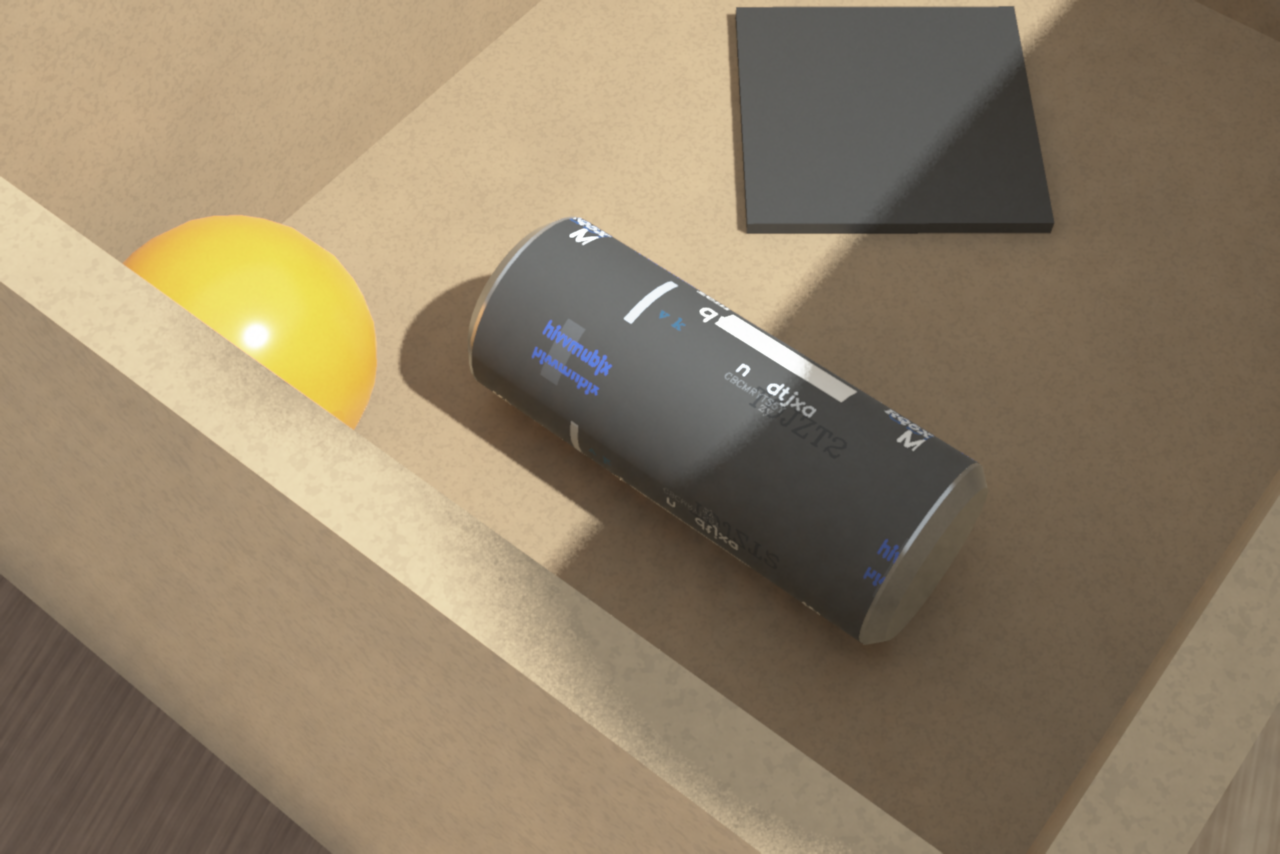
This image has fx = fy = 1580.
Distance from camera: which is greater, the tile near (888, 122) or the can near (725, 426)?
The tile
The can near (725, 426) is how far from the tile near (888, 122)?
About 15.9 centimetres
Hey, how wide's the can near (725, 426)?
About 5.1 centimetres
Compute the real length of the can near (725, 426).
About 13.7 centimetres
